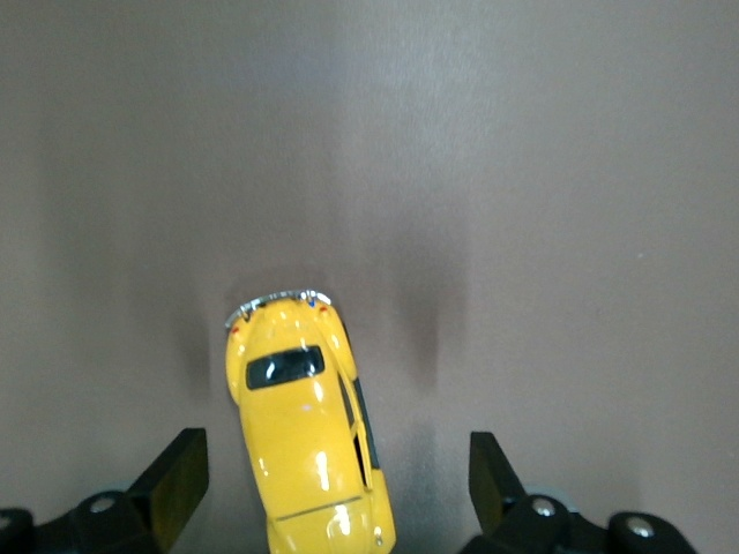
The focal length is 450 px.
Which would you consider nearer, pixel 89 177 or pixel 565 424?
pixel 89 177

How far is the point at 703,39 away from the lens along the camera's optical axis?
0.620ft

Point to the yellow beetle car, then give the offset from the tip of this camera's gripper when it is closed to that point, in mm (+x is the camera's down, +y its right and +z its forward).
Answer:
[306,434], offset (-8, -11, -16)

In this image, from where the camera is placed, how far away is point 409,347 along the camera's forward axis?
182mm

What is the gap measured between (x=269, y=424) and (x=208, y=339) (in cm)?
4.8

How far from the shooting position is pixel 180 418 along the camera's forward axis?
0.175 meters

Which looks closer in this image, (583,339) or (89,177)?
(89,177)

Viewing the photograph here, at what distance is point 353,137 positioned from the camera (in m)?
0.177

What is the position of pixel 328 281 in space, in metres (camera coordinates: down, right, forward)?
(0.001, -0.017, 0.179)

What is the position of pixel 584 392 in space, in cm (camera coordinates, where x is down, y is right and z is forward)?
(4.9, 9.1, 19.0)

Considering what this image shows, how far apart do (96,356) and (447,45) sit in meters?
0.185

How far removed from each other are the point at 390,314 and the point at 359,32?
11.3 cm

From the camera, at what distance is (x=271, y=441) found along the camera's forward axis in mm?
147

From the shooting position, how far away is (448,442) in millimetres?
185

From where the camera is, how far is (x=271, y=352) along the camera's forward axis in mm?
151

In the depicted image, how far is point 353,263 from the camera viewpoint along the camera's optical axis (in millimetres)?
179

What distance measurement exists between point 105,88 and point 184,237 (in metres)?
0.063
